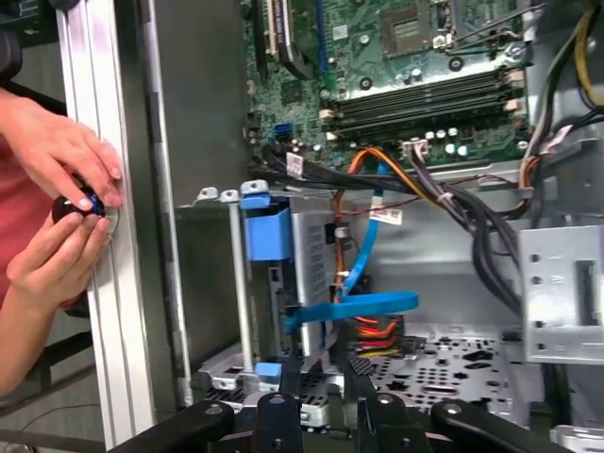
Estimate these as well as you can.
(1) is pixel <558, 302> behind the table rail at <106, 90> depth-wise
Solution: No
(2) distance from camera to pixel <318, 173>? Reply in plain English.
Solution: Roughly 284 millimeters.
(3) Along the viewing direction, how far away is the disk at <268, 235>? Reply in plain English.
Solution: It's roughly 223 millimeters from the lens.
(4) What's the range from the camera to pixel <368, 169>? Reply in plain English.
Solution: Close to 317 millimeters.
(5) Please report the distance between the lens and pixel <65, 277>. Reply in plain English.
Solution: I'd estimate 450 millimeters.
